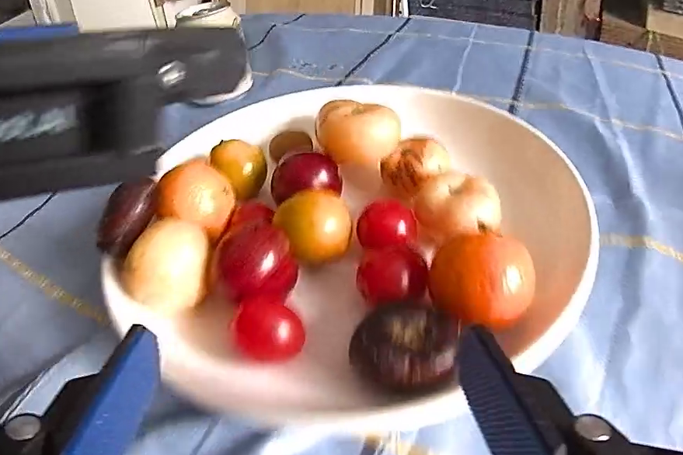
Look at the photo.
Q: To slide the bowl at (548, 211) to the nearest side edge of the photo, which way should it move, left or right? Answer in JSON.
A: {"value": "right"}
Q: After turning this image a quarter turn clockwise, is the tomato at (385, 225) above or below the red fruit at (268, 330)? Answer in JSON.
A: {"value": "below"}
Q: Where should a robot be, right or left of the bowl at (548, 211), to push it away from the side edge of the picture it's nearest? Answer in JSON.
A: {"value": "right"}
